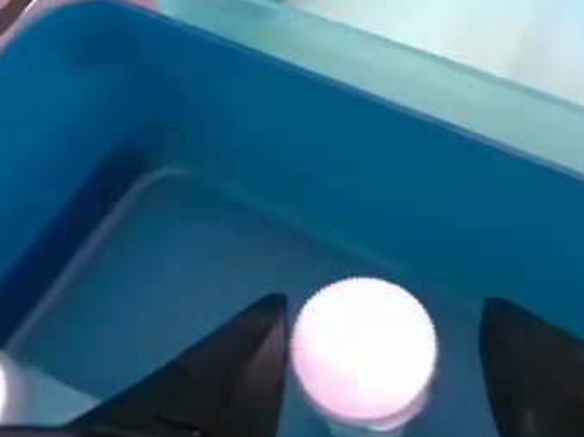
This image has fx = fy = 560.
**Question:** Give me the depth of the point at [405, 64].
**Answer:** 13.1 cm from the camera.

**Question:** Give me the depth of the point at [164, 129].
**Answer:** 18.5 cm from the camera.

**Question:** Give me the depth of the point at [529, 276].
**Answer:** 14.6 cm from the camera.

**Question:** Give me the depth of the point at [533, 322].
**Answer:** 8.8 cm from the camera.

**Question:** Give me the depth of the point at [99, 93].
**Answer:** 16.8 cm from the camera.

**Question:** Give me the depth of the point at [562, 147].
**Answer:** 12.3 cm from the camera.

